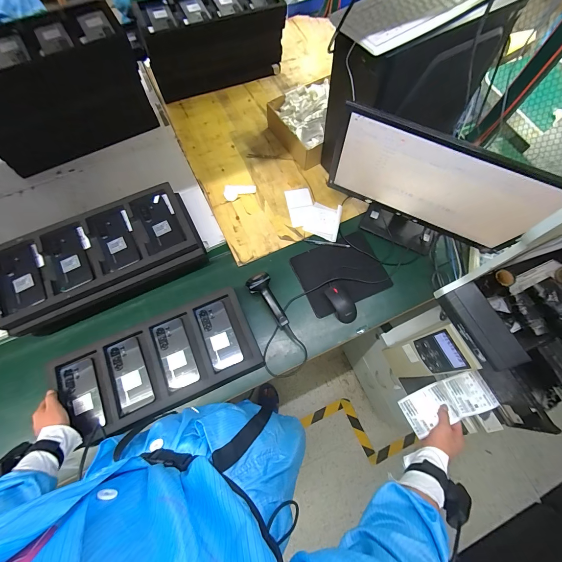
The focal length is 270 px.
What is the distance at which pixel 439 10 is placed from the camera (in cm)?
54.9

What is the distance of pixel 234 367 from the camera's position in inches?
26.79

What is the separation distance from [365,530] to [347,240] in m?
0.673

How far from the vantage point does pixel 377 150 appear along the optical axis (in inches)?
24.66

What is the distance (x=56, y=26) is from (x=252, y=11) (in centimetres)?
59.6

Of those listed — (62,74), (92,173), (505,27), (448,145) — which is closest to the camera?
(448,145)

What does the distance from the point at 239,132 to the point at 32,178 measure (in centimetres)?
72.6

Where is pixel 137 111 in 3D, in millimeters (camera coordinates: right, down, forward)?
(-485, -573, 930)

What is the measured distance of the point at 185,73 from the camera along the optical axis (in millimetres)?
1022

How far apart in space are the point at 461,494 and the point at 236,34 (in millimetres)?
1399

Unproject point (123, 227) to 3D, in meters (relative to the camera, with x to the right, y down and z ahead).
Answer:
(-0.427, -0.146, 0.745)

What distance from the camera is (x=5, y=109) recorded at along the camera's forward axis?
82.0cm

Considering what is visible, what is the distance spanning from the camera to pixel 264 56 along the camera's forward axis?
3.412 ft

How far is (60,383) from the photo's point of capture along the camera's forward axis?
663 millimetres

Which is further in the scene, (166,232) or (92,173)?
(92,173)

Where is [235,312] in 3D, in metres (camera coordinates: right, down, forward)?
(-0.121, 0.085, 0.736)

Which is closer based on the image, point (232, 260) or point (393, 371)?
point (232, 260)

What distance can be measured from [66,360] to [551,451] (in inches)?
80.05

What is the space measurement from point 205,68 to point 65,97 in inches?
18.83

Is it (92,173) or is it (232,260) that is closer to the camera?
(232,260)

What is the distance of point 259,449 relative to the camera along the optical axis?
49.0 centimetres

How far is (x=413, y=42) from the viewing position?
0.532 metres

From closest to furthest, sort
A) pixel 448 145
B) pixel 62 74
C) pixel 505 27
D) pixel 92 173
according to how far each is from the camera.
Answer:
1. pixel 448 145
2. pixel 505 27
3. pixel 62 74
4. pixel 92 173
